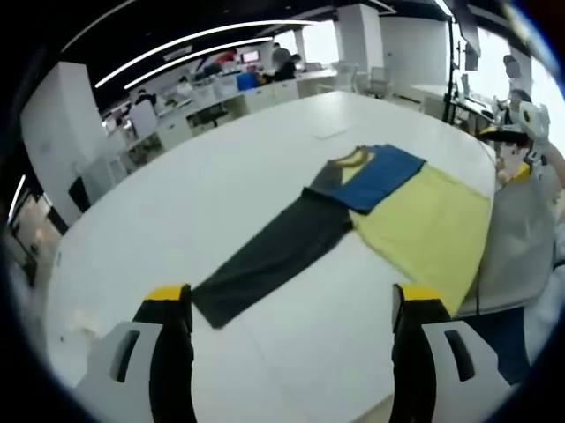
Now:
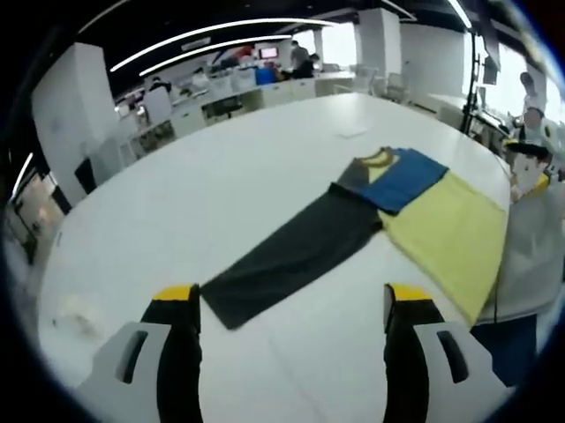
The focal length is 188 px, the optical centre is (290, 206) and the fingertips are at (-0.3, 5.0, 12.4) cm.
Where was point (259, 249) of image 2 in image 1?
[240, 254]
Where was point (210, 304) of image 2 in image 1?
[198, 306]
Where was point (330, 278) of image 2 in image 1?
[302, 279]
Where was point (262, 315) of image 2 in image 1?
[243, 315]
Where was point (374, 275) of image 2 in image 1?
[346, 274]
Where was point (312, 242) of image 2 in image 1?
[286, 246]
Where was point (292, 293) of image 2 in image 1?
[267, 294]
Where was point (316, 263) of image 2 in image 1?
[287, 266]
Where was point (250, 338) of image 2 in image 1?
[234, 337]
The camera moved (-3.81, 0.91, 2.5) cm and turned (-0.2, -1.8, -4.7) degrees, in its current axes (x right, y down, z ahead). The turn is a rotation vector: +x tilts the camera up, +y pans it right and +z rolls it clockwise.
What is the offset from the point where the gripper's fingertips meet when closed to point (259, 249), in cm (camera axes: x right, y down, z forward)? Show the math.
In image 1: (240, 254)
Lens distortion: too large to triangulate
Depth by eye ≈ 29.4 cm
Right of the camera ≈ -4.9 cm
Down from the camera ≈ 6.9 cm
From the fingertips = (right, down, depth) - fingertips = (-4.9, 6.9, 29.4) - (-0.3, 5.0, 12.4) = (-4.6, 1.9, 17.0) cm
Between the fingers? no
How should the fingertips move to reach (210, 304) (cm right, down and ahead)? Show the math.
In image 1: (198, 306)
Lens distortion: too large to triangulate
Depth by eye ≈ 22.8 cm
Right of the camera ≈ -11.5 cm
Down from the camera ≈ 14.2 cm
From the fingertips = (right, down, depth) - fingertips = (-11.5, 14.2, 22.8) - (-0.3, 5.0, 12.4) = (-11.2, 9.2, 10.4) cm
Between the fingers? no
